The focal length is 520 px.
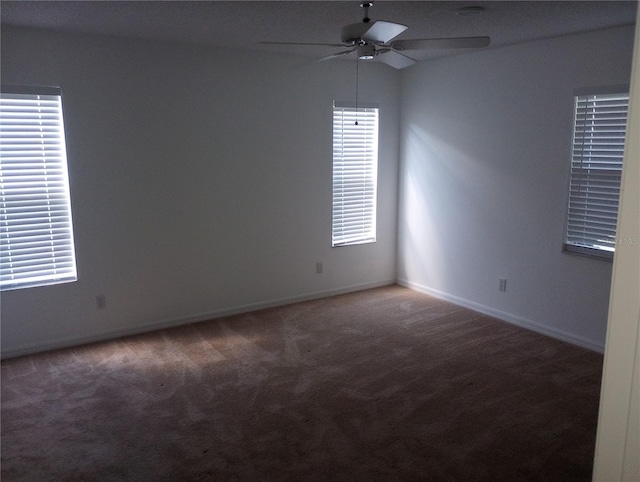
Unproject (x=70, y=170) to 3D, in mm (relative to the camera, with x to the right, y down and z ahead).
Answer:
(-1989, -562, 4121)

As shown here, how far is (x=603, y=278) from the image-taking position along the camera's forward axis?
13.5 ft

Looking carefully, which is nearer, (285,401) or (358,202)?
(285,401)

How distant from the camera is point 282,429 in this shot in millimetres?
3078

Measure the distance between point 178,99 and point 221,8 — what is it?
140 centimetres

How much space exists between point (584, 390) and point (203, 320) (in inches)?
128

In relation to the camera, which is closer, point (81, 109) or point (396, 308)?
point (81, 109)

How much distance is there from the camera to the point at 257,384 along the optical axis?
3.64 metres

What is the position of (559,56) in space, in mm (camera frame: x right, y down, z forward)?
(1949, -1501, 4207)

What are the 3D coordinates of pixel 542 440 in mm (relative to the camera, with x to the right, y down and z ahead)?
(1275, 1143, 2963)

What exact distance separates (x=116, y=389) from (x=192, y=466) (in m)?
1.14

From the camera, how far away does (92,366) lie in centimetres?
395

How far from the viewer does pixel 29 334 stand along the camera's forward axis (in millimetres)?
4152

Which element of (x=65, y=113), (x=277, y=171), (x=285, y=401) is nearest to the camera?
(x=285, y=401)

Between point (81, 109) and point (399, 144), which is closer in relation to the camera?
point (81, 109)

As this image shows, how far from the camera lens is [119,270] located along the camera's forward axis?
446 cm

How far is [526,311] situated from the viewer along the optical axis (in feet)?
15.6

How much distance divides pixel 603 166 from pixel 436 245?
76.0 inches

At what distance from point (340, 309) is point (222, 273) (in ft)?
4.08

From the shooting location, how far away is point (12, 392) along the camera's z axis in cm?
354

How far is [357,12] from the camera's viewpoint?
3.37 meters

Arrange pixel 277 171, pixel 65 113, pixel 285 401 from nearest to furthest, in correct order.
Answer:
pixel 285 401 → pixel 65 113 → pixel 277 171

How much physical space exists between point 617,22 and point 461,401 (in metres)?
2.89
